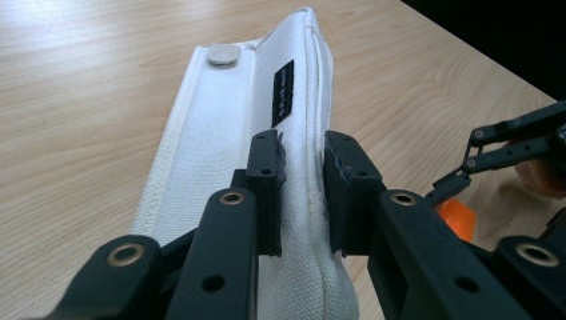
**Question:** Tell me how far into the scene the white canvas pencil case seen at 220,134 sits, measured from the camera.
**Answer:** 205 mm

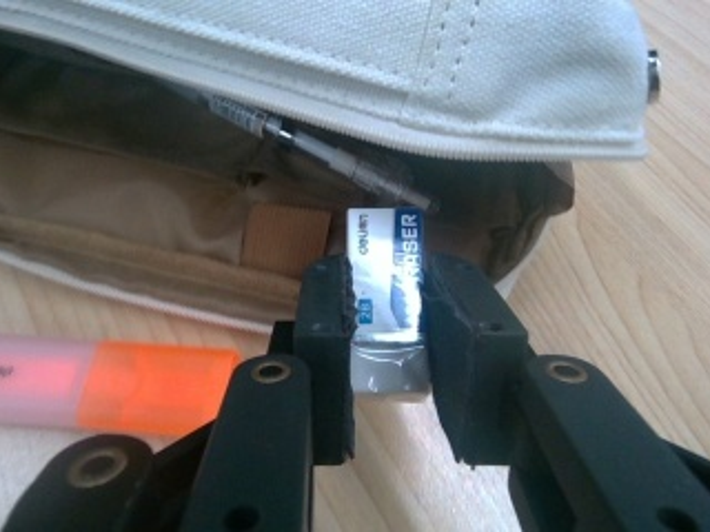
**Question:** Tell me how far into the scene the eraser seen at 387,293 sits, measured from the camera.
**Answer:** 91 mm

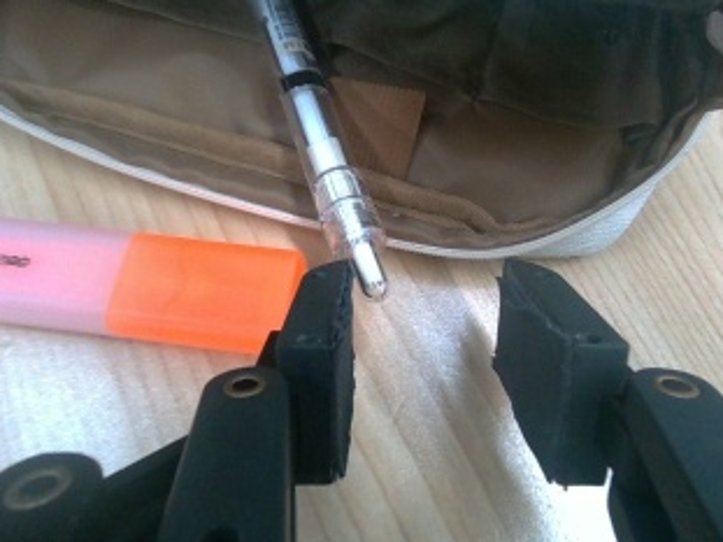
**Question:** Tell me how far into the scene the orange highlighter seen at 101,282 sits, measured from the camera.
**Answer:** 115 mm

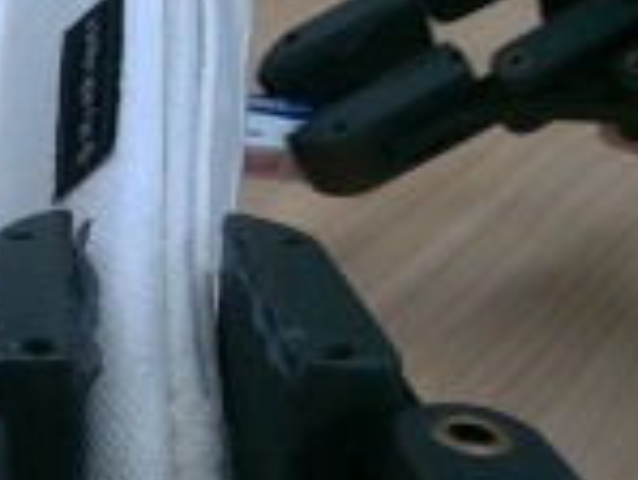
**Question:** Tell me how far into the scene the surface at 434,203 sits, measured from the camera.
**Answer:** 308 mm

